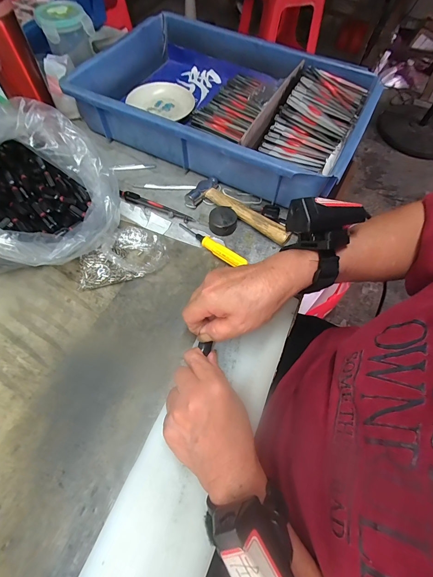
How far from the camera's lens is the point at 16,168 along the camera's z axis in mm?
359

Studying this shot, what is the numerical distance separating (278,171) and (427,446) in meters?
0.31

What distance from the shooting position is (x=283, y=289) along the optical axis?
0.855 ft

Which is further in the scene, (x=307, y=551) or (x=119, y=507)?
(x=119, y=507)

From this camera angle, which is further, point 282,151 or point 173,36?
point 173,36

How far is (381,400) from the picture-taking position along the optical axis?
198 mm

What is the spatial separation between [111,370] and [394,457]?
0.862ft

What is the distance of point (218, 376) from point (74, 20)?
606mm

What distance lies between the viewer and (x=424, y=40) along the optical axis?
1.67 meters

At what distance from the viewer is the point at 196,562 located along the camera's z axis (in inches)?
9.24

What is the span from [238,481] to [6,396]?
250 mm

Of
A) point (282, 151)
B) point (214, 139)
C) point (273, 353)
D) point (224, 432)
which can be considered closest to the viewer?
point (224, 432)

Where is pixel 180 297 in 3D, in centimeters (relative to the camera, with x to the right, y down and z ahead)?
(-4.5, 1.2, 35.8)

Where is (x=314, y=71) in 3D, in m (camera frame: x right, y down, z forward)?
(0.162, -0.362, 0.486)

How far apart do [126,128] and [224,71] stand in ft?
0.89

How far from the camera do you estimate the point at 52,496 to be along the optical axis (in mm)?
259

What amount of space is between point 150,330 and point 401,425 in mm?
249

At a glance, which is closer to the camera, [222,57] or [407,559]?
[407,559]

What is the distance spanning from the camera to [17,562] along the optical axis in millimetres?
237

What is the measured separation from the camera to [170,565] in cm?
23.4

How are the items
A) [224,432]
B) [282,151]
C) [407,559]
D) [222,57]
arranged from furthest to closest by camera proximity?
[222,57]
[282,151]
[224,432]
[407,559]

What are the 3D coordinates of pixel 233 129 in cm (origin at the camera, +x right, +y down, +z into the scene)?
(2.8, -26.4, 48.2)

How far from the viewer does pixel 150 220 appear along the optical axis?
0.41 meters
